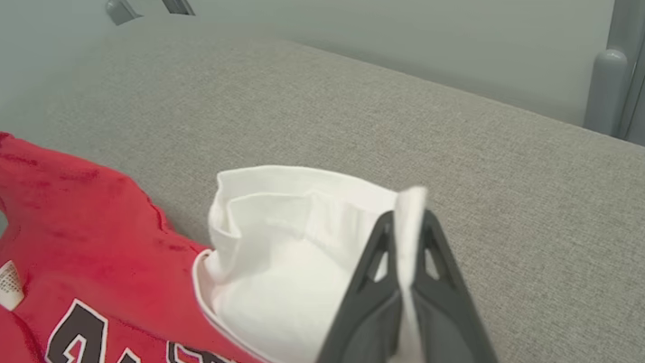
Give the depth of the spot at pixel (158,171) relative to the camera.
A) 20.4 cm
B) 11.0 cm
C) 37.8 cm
C
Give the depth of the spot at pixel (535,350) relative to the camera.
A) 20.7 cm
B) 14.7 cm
A
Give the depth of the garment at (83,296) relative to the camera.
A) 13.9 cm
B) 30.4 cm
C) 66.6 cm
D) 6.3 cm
B
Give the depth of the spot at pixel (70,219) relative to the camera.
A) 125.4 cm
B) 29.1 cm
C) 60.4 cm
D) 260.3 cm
B
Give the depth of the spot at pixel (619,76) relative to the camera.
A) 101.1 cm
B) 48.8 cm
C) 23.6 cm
B
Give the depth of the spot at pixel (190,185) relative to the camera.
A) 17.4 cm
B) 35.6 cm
B
